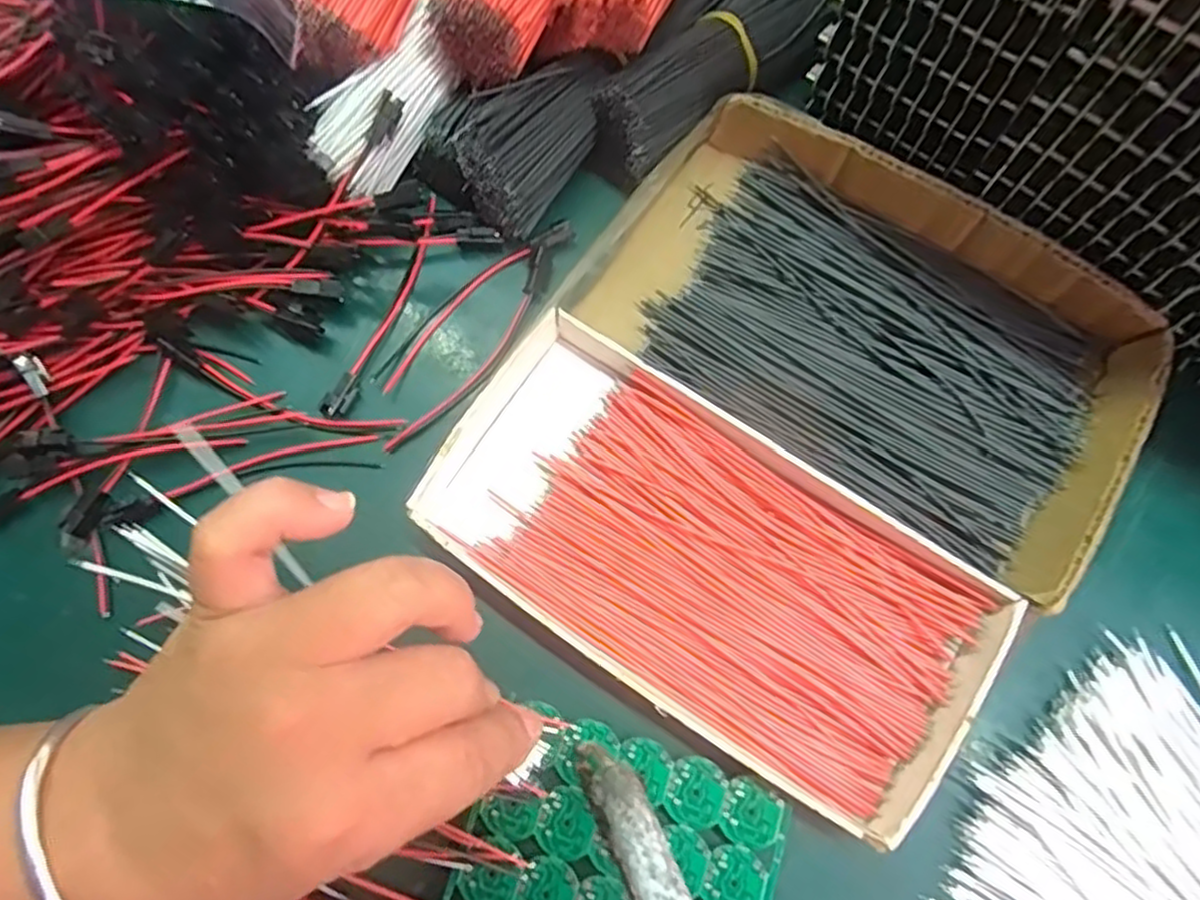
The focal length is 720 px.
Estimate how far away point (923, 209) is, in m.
0.25
